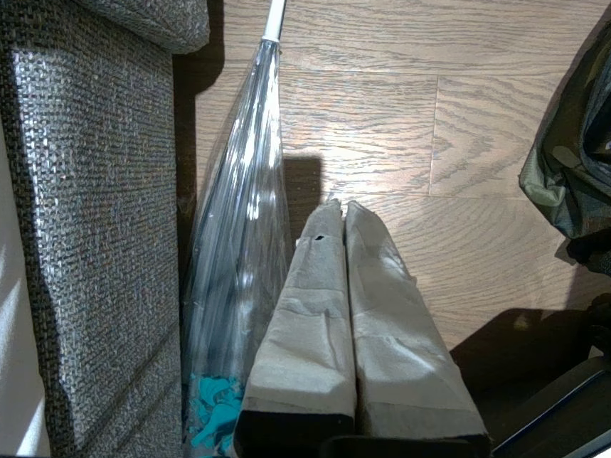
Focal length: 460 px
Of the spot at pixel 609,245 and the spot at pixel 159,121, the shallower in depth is the spot at pixel 159,121.
